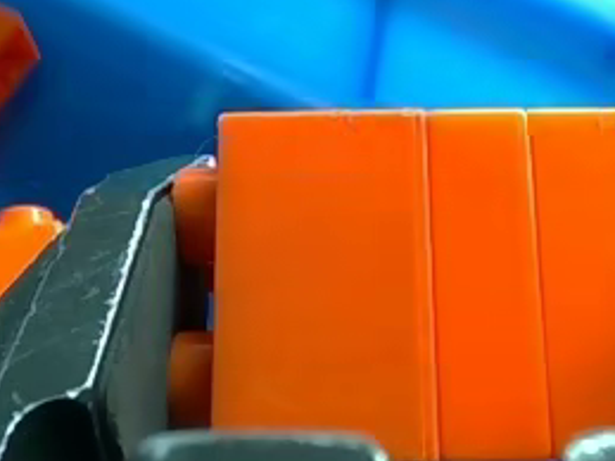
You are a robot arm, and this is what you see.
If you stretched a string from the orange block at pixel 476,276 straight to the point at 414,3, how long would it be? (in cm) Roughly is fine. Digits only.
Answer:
8
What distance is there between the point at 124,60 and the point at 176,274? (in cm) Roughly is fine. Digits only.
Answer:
11
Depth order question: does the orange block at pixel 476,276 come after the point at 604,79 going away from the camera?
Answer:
no
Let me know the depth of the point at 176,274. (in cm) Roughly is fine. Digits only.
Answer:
9
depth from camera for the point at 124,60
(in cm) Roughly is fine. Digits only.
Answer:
19
